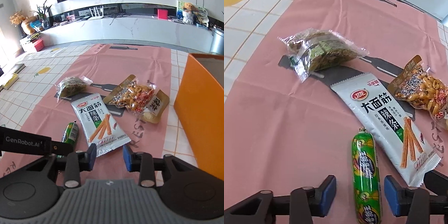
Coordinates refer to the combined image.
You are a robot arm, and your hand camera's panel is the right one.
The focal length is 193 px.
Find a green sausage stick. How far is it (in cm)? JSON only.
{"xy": [366, 181], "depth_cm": 14.8}
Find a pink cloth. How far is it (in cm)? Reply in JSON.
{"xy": [261, 121], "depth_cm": 15.8}
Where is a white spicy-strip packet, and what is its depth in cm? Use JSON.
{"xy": [385, 121], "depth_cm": 19.6}
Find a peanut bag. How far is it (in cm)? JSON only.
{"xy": [425, 91], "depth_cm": 23.0}
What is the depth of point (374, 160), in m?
0.16
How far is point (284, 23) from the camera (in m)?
0.21
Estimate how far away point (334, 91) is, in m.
0.20
